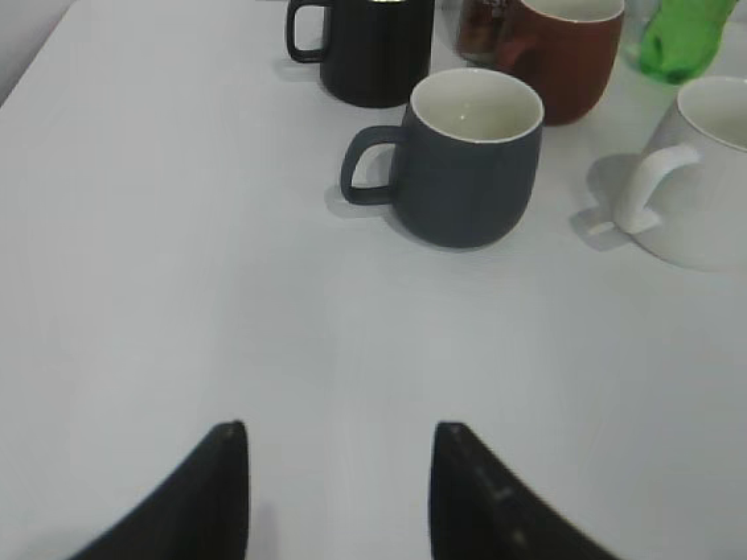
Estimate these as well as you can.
Compared with the jaws, the handle at pixel (x=633, y=217) is off to the right.
From the end effector fingertips to the maroon mug it is 43.5 cm.
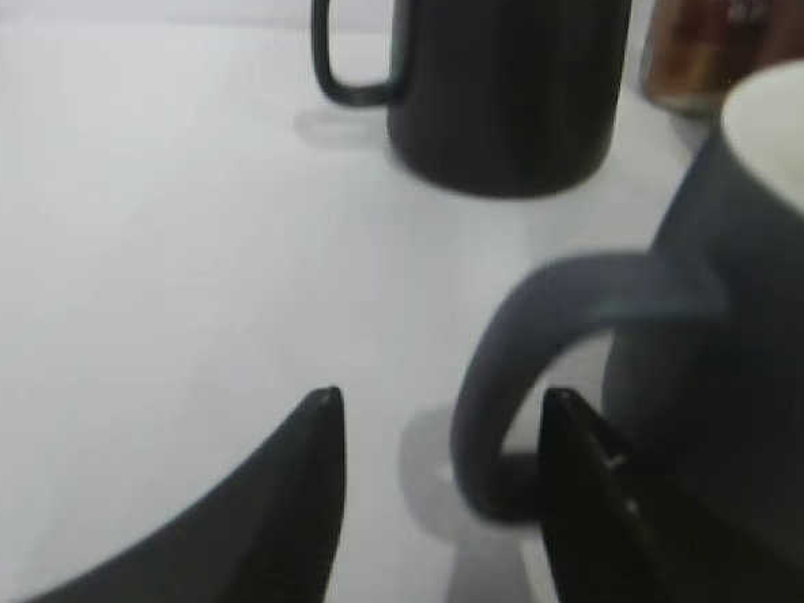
Compared with the jaws, the handle at pixel (x=576, y=298) is off to the right.
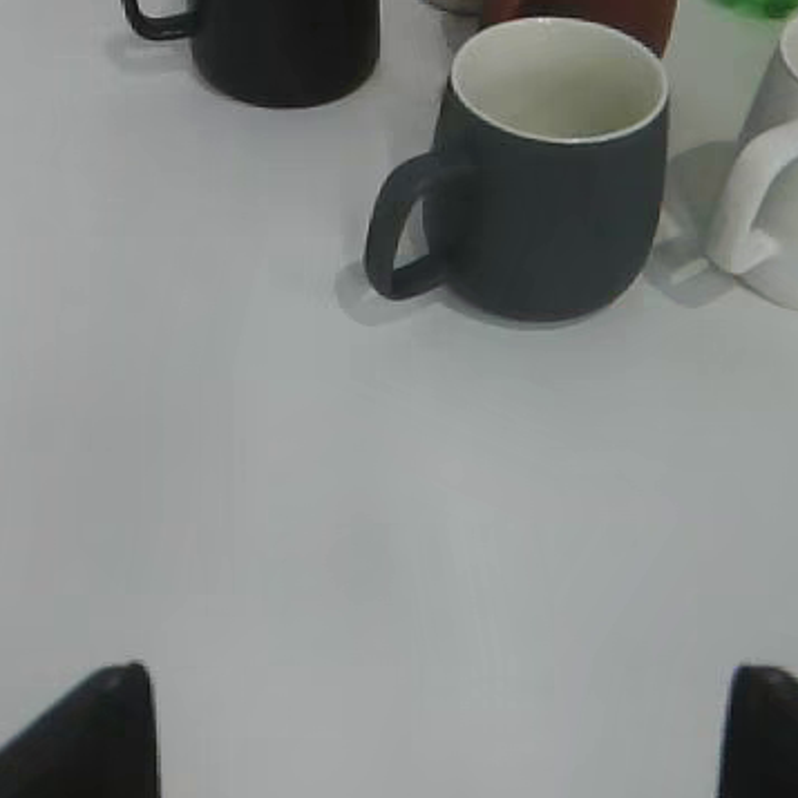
Compared with the jaws, the handle at pixel (x=741, y=247) is off to the right.
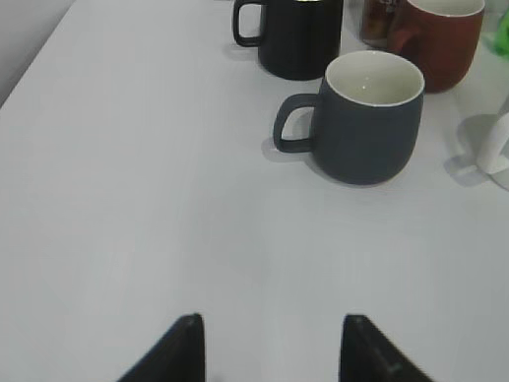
Compared with the jaws, the maroon mug is off to the right.
